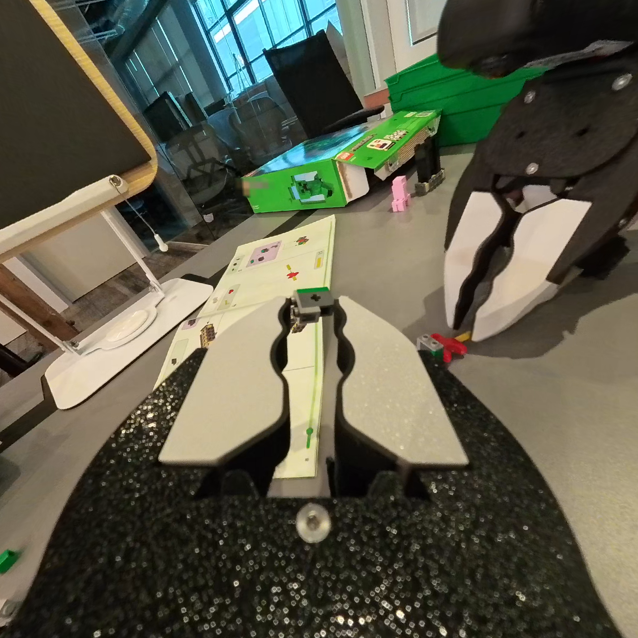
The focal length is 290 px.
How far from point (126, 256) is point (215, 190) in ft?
4.79

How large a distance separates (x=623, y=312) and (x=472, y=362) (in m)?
0.09

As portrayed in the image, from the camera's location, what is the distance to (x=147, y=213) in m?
3.75

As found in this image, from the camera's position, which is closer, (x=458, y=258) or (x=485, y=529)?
(x=485, y=529)

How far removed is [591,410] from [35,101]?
54.2 cm

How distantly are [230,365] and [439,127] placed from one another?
2.014 feet

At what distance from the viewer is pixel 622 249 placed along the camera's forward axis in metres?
0.20

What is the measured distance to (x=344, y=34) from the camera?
11.336ft

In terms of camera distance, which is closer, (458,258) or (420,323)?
(458,258)

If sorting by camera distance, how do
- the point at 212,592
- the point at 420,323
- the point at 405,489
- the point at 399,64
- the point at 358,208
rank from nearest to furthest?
the point at 212,592 → the point at 405,489 → the point at 420,323 → the point at 358,208 → the point at 399,64

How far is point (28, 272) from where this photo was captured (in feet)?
8.84

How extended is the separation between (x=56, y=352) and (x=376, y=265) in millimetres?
503

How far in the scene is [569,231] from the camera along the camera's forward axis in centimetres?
15.4

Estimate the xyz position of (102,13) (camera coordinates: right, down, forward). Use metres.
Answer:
(-3.029, -4.253, 3.976)

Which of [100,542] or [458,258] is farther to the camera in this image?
[458,258]

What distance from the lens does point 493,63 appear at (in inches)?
4.93

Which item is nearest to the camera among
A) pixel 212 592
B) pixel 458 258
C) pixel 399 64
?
pixel 212 592

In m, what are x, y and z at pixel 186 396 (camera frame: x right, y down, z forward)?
(-0.036, 0.021, 0.076)

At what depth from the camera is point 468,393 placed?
81 mm

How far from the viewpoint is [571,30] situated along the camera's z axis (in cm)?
11.1

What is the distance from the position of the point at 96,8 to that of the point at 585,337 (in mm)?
6467

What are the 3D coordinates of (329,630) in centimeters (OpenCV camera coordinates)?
(0.1, 4.2, 3.9)

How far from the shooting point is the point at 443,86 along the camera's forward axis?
1.575 feet
